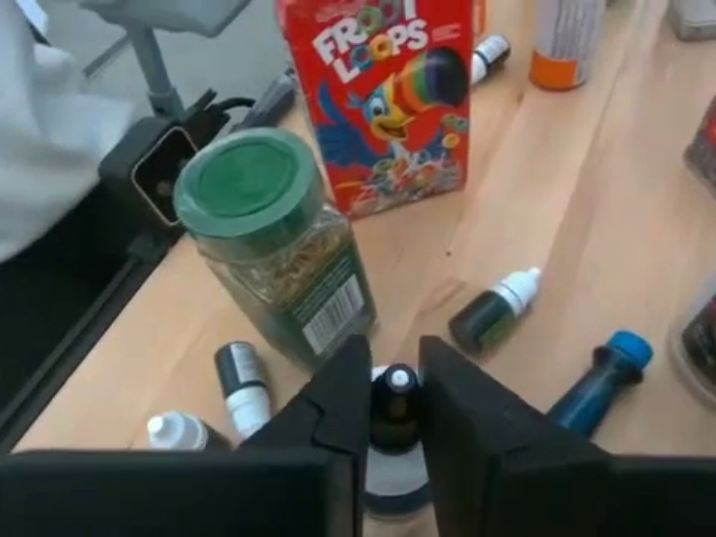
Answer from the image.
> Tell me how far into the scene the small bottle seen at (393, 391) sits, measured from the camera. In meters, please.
Estimated at 0.096 meters.
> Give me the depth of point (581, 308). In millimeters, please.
That's 217 millimeters.
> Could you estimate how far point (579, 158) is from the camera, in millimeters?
Roughly 264 millimeters.
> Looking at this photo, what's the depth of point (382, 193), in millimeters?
I'd estimate 255 millimeters.
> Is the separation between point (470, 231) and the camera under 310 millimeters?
yes
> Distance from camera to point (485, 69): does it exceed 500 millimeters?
no
